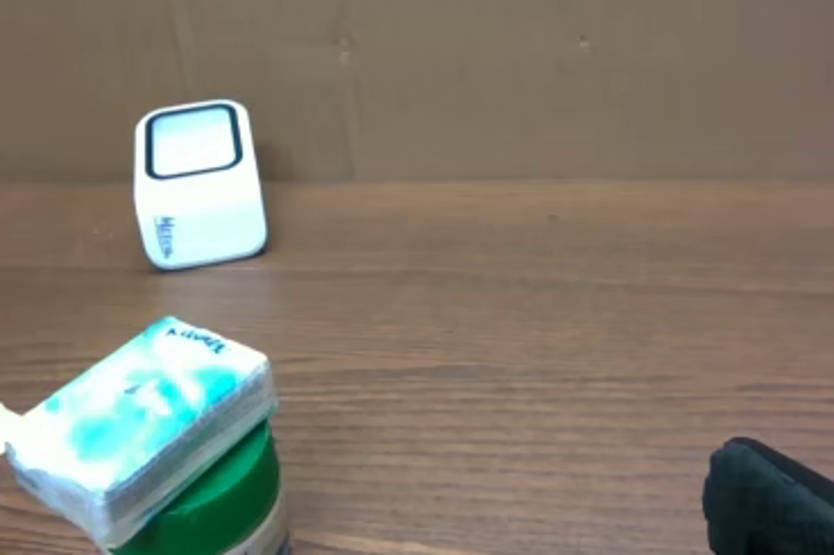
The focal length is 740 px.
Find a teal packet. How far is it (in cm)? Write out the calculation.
Pixel: (132, 429)
Edge pixels: (46, 503), (231, 340)
Size in the image = sqrt((231 - 46)^2 + (503 - 340)^2) = 247 px
True size: about 7.5 cm
Depth = focal length * true size / size in the image = 740 * 7.5 / 247 = 22.5 cm
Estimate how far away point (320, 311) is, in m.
0.469
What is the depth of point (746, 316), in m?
0.417
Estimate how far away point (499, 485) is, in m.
0.325
